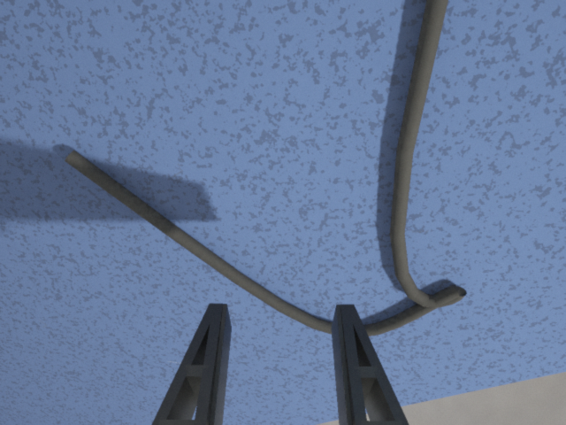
(1) So how far away from us is the surface at [163, 306] in this picture? Roughly is fine.
Solution: Seen from the camera, the surface at [163, 306] lies at a depth of 21 centimetres.
(2) How far away does the surface at [27, 315] sit from the point where this was shot? Roughly is fine.
Solution: As far as I can tell, the surface at [27, 315] is 23 centimetres from the camera.
(3) what is distance of the surface at [221, 23] to the camera
Roughly is fine.
Solution: The distance from the camera to the surface at [221, 23] is 13 centimetres.
(4) Check whether the surface at [301, 251] lies at a greater depth than the surface at [242, 98]. (yes/no)
Solution: Yes
(5) Tell me by how much the surface at [523, 237] is farther from the camera than the surface at [293, 34]. Roughly is fine.
Solution: The difference in camera distance, the surface at [523, 237] minus the surface at [293, 34], is 3 centimetres.
(6) I need the actual distance from the surface at [293, 34] to the surface at [242, 98], not the on-screen one. Roughly is fine.
Solution: The actual distance between the surface at [293, 34] and the surface at [242, 98] is close to 3 centimetres.
(7) The surface at [523, 237] from the surface at [163, 306], distance? Roughly is fine.
Solution: The distance from the surface at [523, 237] to the surface at [163, 306] is 17 centimetres.
